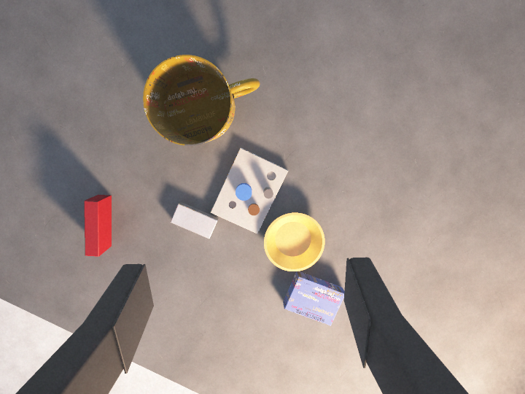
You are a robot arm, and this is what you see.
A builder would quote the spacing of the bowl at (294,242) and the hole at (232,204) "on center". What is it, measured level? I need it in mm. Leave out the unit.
95

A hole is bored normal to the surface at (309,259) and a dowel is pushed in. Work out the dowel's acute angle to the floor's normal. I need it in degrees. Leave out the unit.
50

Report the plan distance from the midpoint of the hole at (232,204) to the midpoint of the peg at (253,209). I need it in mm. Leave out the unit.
29

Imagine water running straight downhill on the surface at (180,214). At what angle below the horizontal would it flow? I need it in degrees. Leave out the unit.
0

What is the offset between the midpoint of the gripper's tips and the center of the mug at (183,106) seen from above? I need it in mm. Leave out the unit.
107

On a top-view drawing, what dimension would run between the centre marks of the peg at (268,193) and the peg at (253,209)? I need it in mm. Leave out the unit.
30

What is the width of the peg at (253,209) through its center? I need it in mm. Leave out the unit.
15

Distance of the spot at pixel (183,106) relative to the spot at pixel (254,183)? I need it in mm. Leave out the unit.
133

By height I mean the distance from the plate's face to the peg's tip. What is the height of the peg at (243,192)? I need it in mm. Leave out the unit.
12

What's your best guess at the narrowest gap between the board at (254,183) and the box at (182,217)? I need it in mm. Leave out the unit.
4

